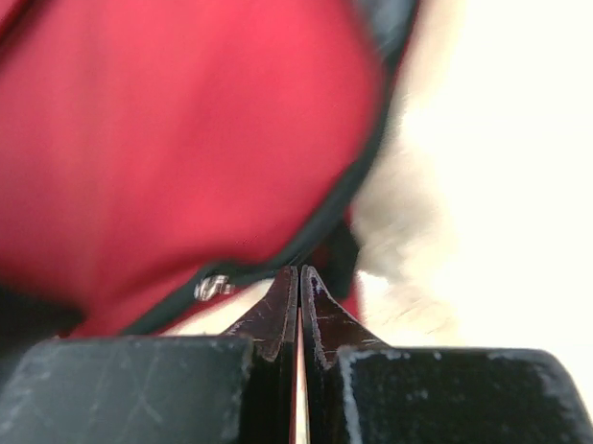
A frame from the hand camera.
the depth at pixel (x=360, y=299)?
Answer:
Depth: 24.1 centimetres.
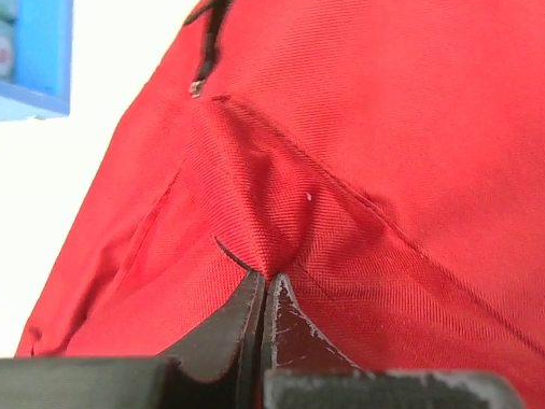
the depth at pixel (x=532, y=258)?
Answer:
Depth: 17.1 centimetres.
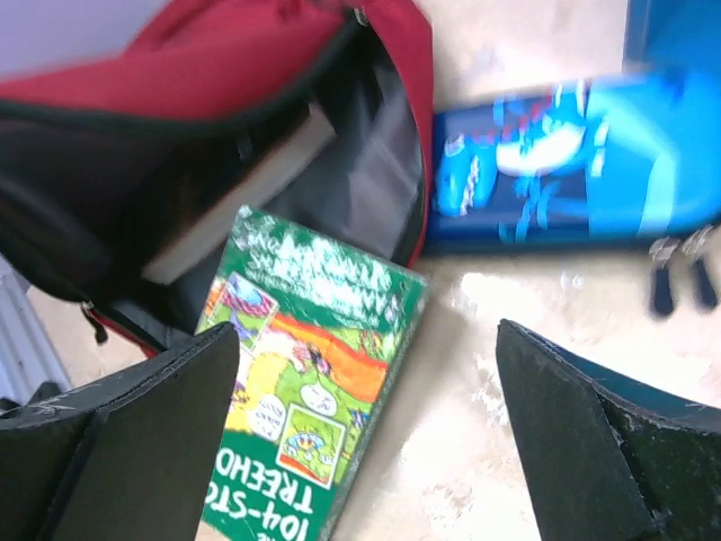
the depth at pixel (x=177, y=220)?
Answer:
Depth: 36.5 centimetres.
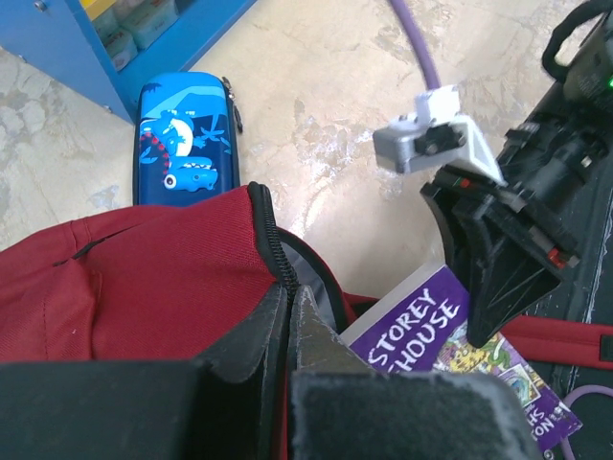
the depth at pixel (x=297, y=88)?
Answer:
Depth: 47.1 centimetres.
